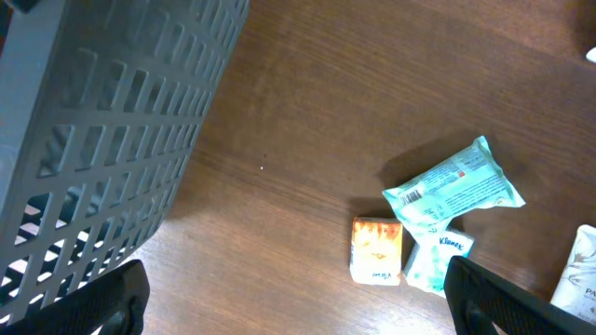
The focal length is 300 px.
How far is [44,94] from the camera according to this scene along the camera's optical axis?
0.118 metres

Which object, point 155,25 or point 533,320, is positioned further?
point 155,25

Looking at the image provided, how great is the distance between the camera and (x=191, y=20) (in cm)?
22.0

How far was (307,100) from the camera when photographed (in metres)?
0.363

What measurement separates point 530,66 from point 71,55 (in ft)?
1.366

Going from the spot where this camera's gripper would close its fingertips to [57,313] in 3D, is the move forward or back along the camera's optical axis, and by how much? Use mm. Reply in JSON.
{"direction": "back", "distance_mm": 30}

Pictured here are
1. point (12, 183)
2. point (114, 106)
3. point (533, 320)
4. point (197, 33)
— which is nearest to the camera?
point (533, 320)

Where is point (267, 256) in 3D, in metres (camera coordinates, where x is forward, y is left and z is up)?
(0.385, 0.041, -0.112)

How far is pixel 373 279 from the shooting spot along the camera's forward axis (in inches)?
13.79

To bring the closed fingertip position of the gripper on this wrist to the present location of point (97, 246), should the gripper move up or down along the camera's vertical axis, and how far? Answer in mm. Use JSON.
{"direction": "down", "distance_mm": 28}

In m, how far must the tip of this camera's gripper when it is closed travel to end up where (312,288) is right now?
0.312

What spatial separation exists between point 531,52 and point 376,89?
17.3cm

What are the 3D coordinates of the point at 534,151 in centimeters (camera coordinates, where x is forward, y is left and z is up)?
(34.2, -26.8, 2.0)

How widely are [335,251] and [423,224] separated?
110mm

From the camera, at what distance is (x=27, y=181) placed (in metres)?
0.134

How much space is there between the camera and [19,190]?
129 mm

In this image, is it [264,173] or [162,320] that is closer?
[264,173]

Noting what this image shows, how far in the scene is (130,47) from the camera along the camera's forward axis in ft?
0.549

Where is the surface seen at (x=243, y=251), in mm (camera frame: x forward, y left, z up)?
(388, 72, -107)

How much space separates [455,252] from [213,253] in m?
0.291

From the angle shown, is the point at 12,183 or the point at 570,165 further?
the point at 570,165

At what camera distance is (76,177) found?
172 millimetres

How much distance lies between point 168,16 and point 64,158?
103 millimetres

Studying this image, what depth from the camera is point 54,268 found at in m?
0.190

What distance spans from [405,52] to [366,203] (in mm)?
182

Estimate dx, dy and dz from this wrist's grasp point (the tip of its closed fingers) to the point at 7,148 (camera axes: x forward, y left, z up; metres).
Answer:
(0.022, 0.113, 0.042)

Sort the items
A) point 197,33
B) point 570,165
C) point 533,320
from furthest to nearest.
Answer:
point 570,165
point 197,33
point 533,320
